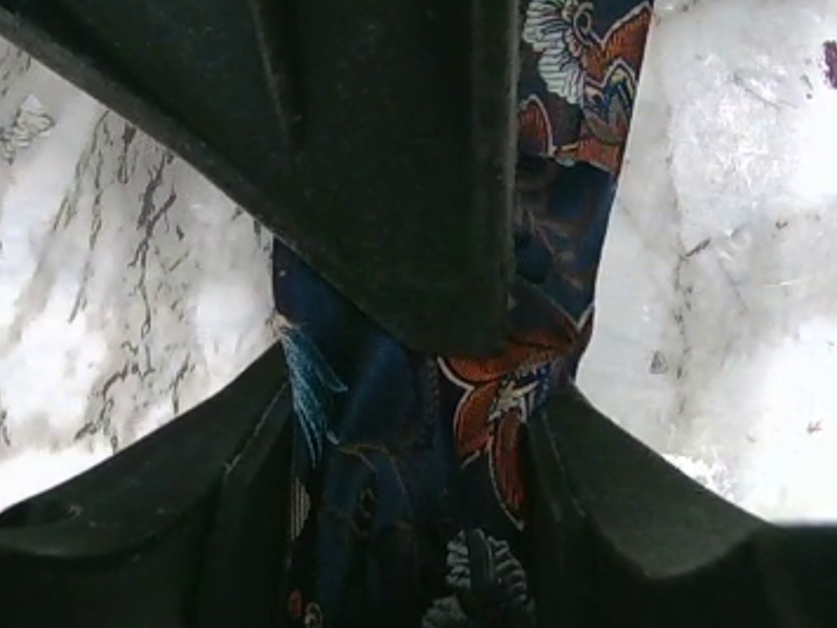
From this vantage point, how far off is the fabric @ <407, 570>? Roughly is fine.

11 cm.

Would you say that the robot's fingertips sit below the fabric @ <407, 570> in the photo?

No.

